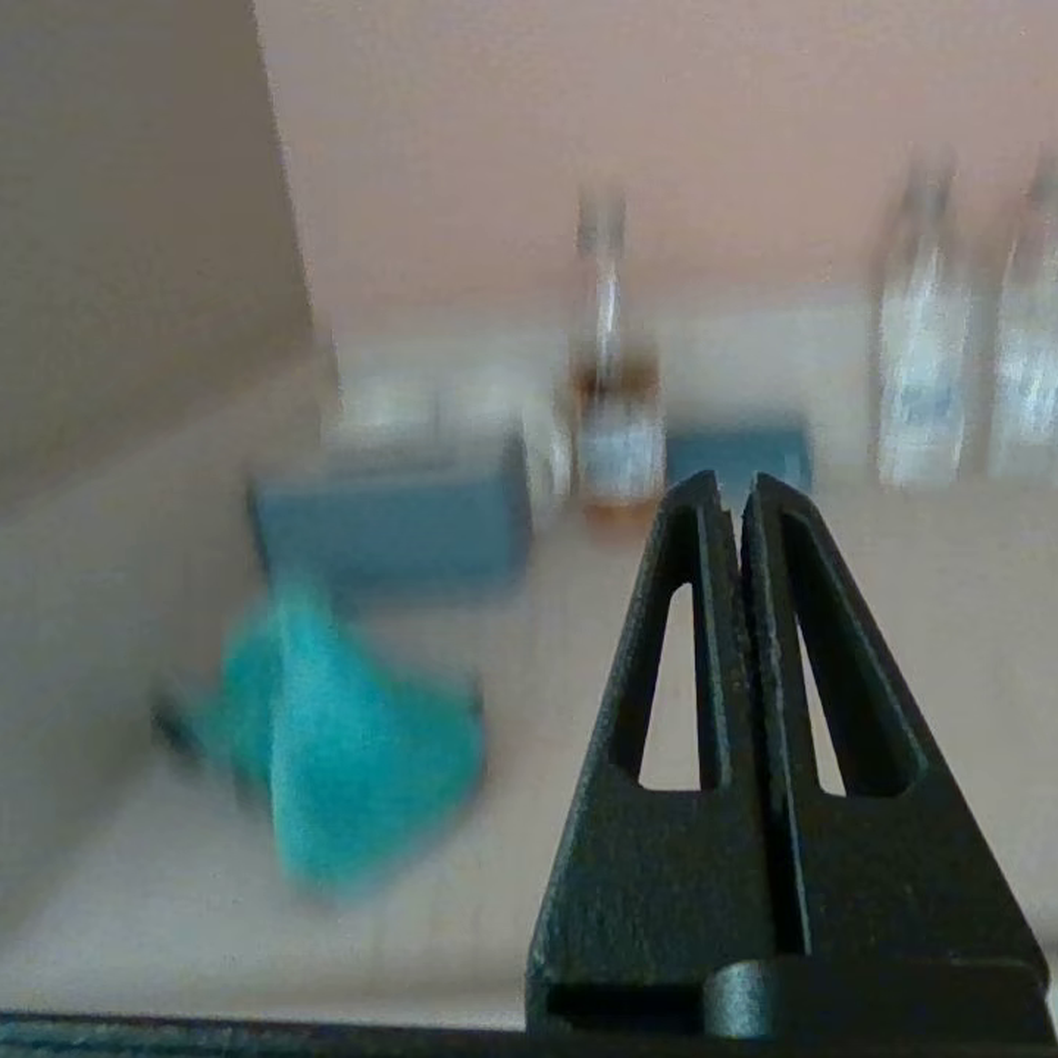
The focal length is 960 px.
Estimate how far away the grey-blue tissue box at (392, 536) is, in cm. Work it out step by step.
Real span: about 10.0 cm
Edges: (386, 447), (397, 597)
Apparent span = sqrt((397 - 386)^2 + (597 - 447)^2) = 150 px
Distance from the camera = focal length * real span / apparent span = 960 * 10.0 / 150 = 64.0 cm
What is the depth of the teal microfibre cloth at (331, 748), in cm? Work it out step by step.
Real span: about 8.3 cm
Edges: (275, 835), (386, 664)
Apparent span = sqrt((386 - 275)^2 + (835 - 664)^2) = 204 px
Distance from the camera = focal length * real span / apparent span = 960 * 8.3 / 204 = 39.1 cm
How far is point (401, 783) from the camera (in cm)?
40.3
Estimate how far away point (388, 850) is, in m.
0.391
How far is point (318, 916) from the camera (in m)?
0.374
